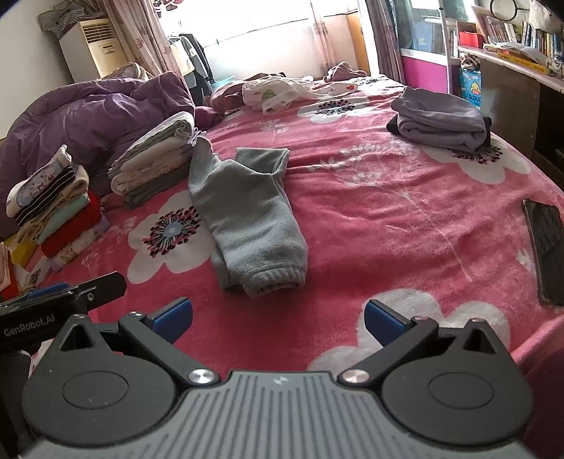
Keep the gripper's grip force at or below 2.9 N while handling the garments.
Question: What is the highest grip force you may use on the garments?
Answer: 2.9 N

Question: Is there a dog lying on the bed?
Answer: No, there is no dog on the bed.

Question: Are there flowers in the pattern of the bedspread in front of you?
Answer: Yes, large pale flowers.

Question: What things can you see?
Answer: I can see a bed with a floral cover, a grey garment laid out on it, stacks of folded cloth, a folded grey garment, a dark flat object, curtains, a window and shelves with books.

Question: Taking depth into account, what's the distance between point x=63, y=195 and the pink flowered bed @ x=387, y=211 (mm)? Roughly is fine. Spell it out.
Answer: six hundred thirty-three millimetres

